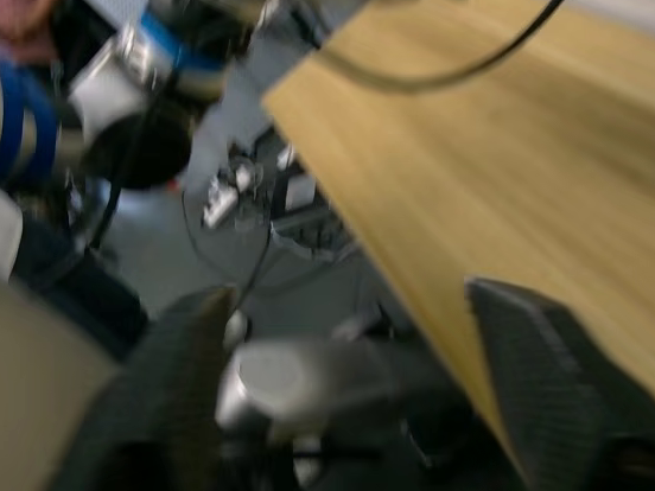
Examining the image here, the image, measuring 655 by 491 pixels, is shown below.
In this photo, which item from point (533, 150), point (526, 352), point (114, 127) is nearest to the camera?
point (526, 352)

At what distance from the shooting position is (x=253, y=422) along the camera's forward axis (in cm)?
42.6

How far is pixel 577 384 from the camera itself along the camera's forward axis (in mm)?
67

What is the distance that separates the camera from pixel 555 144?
382 millimetres

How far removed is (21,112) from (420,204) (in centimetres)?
30.7

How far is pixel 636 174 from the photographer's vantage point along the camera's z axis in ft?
1.103

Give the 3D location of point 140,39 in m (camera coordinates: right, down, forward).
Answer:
(-0.111, -0.123, 0.274)

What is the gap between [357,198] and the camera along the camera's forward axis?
0.466 meters

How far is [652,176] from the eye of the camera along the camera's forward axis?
1.085 ft

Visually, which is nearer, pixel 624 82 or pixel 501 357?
pixel 501 357

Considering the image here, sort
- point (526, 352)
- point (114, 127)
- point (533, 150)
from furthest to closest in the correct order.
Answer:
1. point (533, 150)
2. point (114, 127)
3. point (526, 352)

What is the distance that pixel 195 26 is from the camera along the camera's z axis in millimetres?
261

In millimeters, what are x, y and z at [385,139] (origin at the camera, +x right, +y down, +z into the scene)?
(59, -109, 485)

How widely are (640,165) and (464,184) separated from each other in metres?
0.126

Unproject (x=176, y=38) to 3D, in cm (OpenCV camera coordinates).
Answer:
(-8.7, -11.9, 26.5)

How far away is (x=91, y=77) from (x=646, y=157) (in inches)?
14.93

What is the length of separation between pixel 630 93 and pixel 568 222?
0.120 meters

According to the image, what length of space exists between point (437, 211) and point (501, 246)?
0.219ft

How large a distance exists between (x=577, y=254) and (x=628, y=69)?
0.168m

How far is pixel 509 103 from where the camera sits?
425 mm

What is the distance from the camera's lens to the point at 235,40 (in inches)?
10.99

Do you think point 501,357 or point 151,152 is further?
point 151,152

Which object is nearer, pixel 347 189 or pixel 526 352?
pixel 526 352
